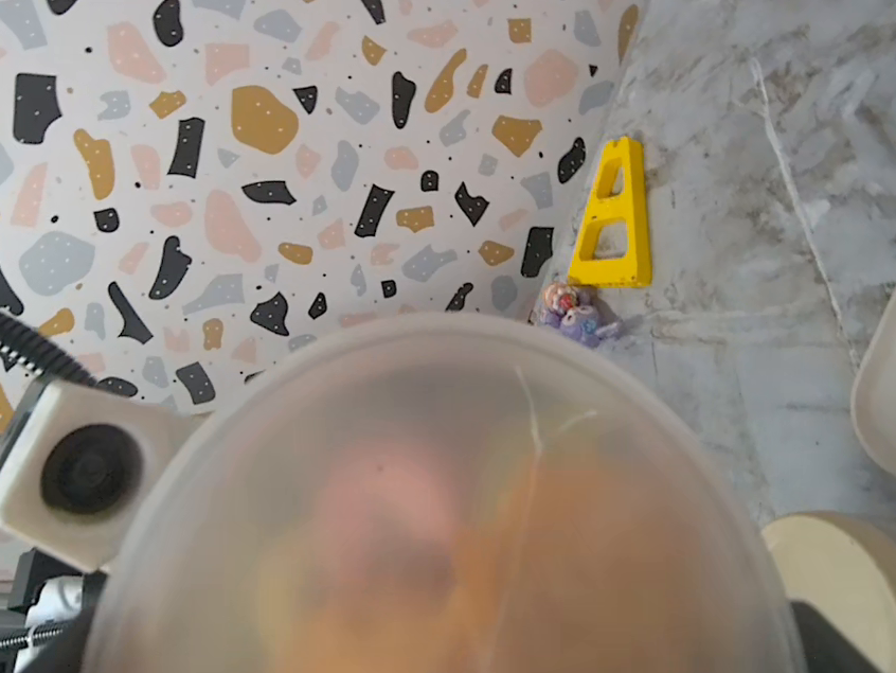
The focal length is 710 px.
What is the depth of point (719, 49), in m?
0.571
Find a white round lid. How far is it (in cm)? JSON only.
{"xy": [444, 650], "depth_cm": 8.8}
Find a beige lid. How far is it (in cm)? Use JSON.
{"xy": [839, 562], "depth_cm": 28.8}
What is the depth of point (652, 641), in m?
0.087
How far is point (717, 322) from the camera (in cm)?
51.4
